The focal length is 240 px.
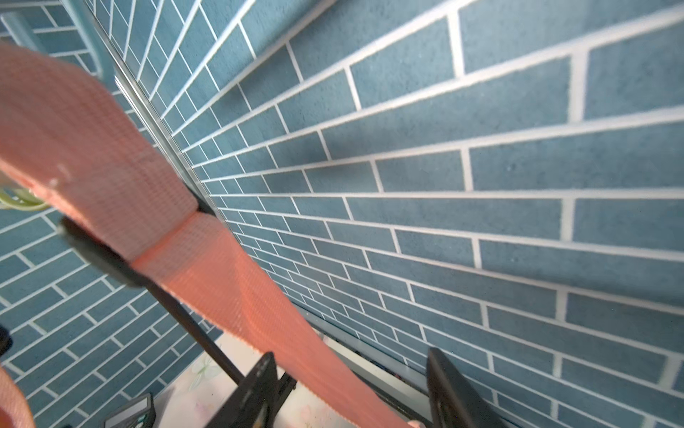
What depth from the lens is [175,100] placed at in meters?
0.487

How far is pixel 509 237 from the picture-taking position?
0.201 metres

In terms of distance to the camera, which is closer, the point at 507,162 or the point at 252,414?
the point at 252,414

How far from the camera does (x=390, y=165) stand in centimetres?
23.9

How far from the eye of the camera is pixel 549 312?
8.45 inches

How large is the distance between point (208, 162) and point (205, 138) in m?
0.073

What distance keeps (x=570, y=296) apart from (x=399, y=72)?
21.6cm

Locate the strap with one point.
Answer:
(166,230)

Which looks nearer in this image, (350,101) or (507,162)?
(507,162)

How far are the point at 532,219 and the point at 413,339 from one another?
278 millimetres

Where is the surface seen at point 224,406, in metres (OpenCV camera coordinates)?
(-0.034, 0.049, 0.068)

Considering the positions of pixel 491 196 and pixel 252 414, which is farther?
pixel 491 196

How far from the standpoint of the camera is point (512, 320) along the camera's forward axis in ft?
0.801

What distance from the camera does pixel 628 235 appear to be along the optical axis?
15.2 centimetres

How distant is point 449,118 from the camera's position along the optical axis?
7.14 inches

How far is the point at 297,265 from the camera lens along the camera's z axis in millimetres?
541

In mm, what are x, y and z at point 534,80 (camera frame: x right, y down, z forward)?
(112, -77, 142)

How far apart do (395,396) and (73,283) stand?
71.6 centimetres
